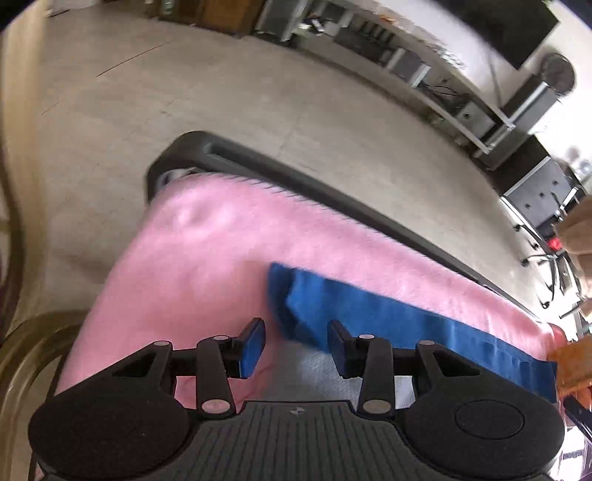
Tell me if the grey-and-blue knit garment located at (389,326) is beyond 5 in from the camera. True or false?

True

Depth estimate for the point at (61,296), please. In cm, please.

39.7 cm

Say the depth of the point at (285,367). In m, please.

0.142 m

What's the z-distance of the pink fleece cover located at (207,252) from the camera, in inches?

6.3 in

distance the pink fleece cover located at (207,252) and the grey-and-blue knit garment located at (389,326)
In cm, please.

12.0 cm

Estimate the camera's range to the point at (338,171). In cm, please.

91.5 cm

